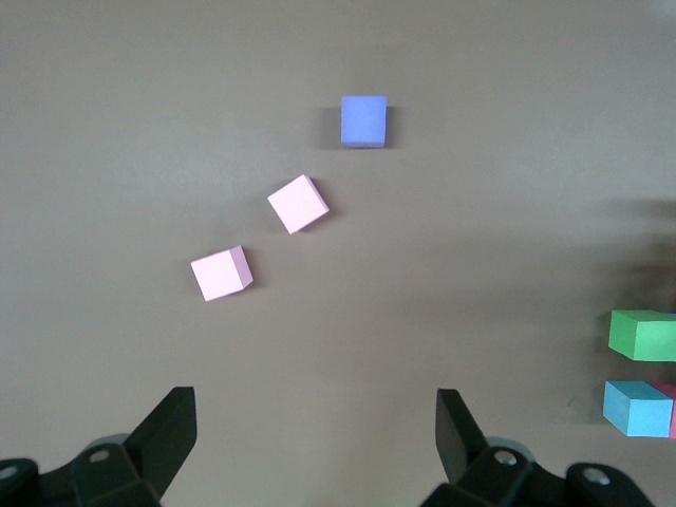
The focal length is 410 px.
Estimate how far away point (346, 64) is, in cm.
59.7
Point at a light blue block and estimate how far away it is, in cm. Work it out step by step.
Pixel: (362, 111)
Edge pixels: (364, 96), (364, 147)
Size in the image = 147 - 96 = 51 px
Physical size ≈ 6.6 cm
Depth = focal length × physical size / size in the image = 410 × 6.6 / 51 = 53.1 cm
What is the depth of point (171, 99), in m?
0.62
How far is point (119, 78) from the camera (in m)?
0.61
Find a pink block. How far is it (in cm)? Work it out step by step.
Pixel: (299, 205)
Edge pixels: (286, 184), (310, 223)
Size in the image = √((310 - 286)² + (223 - 184)²) = 46 px
Physical size ≈ 6.2 cm
Depth = focal length × physical size / size in the image = 410 × 6.2 / 46 = 55.3 cm
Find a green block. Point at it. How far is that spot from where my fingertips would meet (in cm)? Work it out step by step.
Where the fingertips would meet: pixel (315, 412), depth ≈ 16.4 cm
Green block: pixel (641, 333), depth ≈ 57.2 cm
Ahead = object depth - fingertip depth = 57.2 - 16.4 = 40.8 cm
Right of the fingertips ≈ 43.4 cm
Down from the fingertips ≈ 4.4 cm
Total distance = √(ahead² + right² + down²) = √(40.8² + 43.4² + 4.4²) = 59.7 cm
